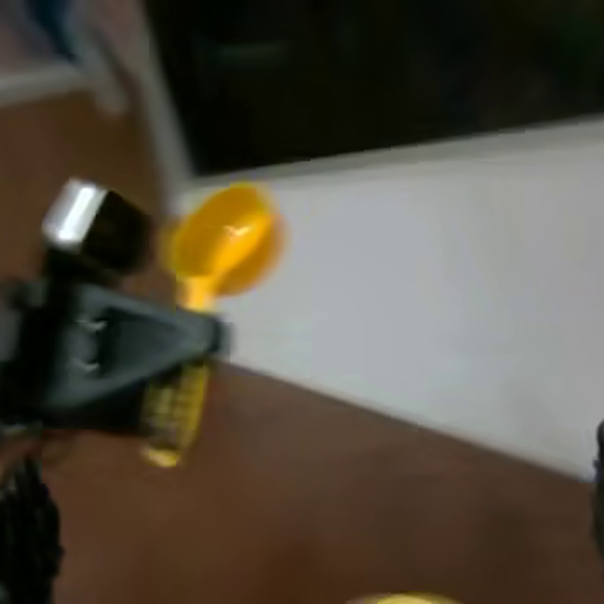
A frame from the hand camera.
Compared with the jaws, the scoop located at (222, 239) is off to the left.
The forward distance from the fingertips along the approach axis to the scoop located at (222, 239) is 8.6 inches.
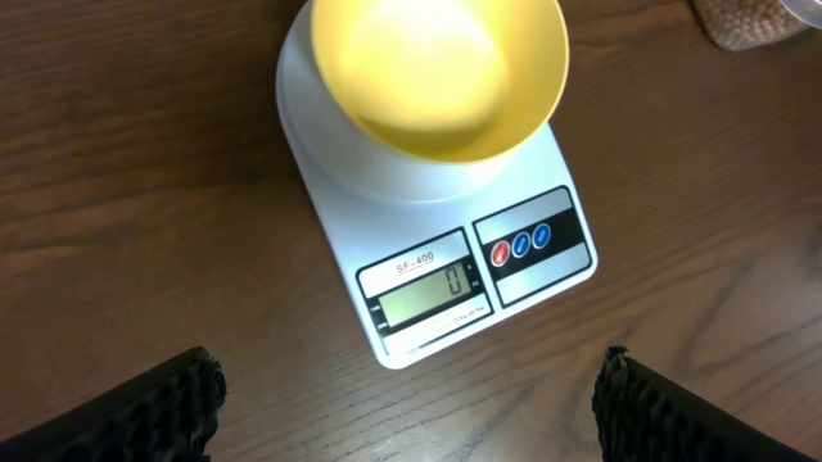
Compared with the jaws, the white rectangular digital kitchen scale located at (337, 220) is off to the left.
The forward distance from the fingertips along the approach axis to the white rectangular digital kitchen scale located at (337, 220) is 5.4 inches.
